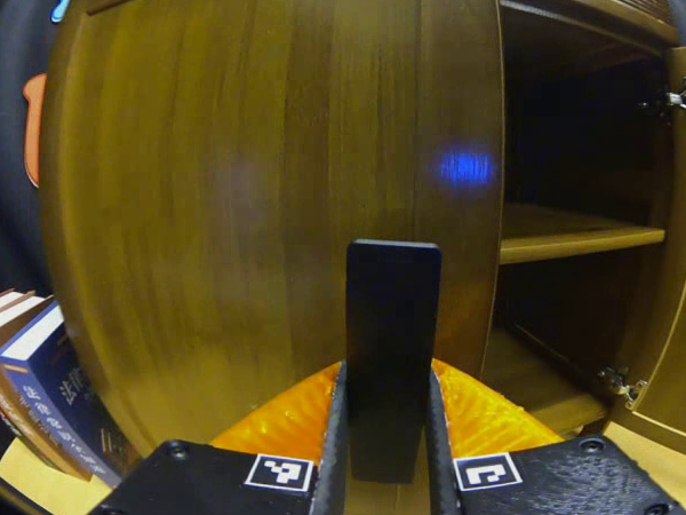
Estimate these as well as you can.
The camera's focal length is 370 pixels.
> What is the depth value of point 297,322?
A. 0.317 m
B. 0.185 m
B
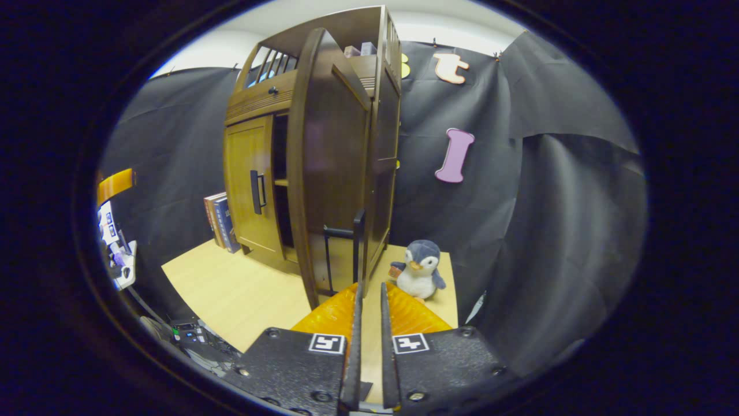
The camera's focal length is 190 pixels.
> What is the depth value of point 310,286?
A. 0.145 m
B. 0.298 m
A
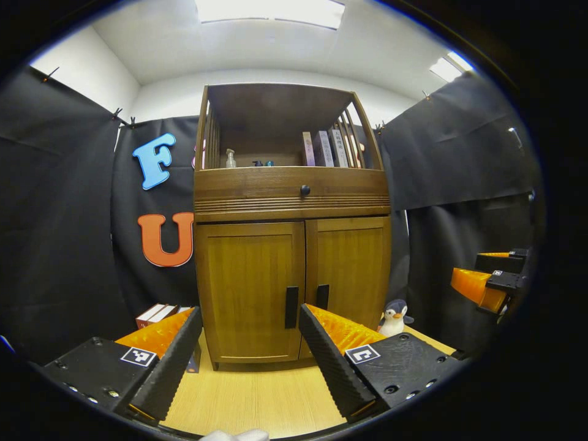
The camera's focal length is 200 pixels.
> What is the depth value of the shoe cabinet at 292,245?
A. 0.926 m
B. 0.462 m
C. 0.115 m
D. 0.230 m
B
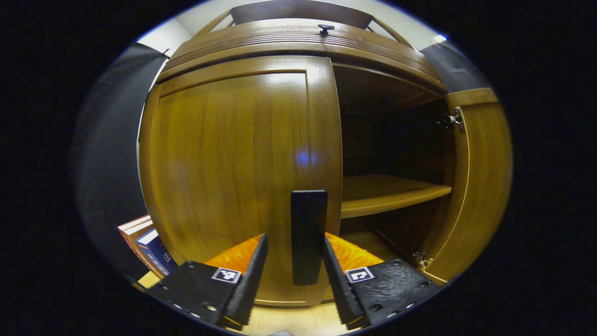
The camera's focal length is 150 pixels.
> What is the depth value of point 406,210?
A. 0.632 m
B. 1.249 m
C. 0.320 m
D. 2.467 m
C
